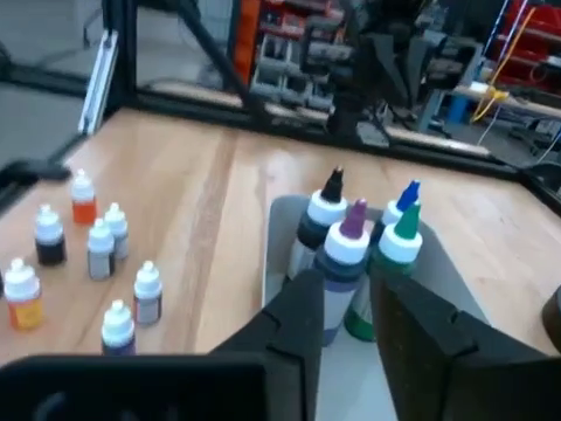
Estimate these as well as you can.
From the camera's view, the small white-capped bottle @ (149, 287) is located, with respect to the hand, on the left.
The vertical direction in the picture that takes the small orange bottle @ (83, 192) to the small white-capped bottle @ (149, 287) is down.
